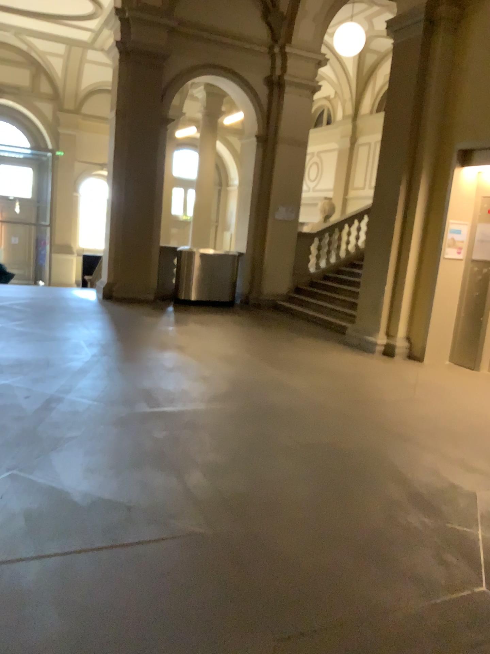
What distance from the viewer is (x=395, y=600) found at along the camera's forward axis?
224 cm

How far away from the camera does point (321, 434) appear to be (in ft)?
13.2

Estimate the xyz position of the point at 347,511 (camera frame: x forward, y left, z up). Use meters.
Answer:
(2.92, -0.54, -0.99)

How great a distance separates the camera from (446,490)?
328 cm

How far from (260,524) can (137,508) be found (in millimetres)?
615

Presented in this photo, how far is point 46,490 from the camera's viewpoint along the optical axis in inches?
111

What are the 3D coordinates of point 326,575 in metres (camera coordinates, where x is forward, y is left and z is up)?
(2.35, -0.35, -1.07)

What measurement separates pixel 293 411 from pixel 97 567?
2.45 m

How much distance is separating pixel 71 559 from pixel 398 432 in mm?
2731

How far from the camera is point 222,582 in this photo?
223cm

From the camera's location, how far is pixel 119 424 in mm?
3830

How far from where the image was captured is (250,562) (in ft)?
7.82

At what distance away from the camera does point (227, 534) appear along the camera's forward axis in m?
2.59

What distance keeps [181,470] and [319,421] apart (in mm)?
1434

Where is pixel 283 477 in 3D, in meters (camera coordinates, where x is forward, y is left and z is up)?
(3.24, -0.22, -0.90)

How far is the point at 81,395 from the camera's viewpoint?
4.32 metres
